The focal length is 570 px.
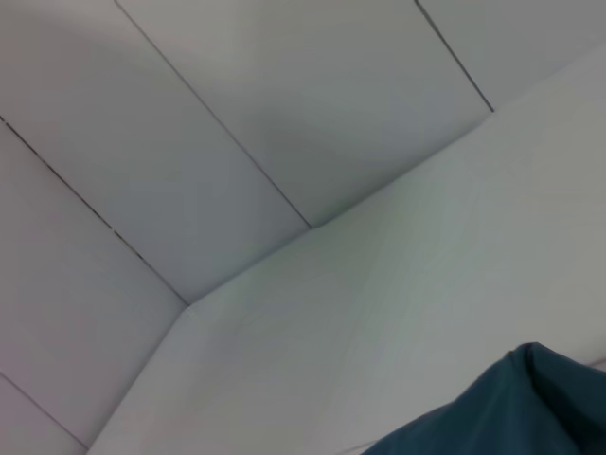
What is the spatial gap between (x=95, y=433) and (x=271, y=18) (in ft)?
2.501

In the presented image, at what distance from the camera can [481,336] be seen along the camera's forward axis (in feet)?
1.611

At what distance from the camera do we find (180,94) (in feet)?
3.316

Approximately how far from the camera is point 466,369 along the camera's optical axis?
0.472 meters

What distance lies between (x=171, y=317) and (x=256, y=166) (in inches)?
16.38

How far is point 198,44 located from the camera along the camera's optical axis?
95.2cm

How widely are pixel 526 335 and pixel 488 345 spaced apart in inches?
1.37

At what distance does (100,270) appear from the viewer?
3.835 ft

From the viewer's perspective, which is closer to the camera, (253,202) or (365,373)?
(365,373)

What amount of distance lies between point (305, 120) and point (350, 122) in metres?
0.078

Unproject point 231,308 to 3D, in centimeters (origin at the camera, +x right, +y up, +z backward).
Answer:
(-14.1, -14.4, -104.9)

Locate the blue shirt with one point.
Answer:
(502, 407)

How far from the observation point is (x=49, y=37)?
1.021m

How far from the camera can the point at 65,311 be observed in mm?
1074

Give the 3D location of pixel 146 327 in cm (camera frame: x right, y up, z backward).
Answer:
(-33.4, -20.2, -118.8)

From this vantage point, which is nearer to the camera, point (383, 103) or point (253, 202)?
point (383, 103)

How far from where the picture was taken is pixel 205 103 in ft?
3.306

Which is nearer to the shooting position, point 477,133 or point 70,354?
point 477,133
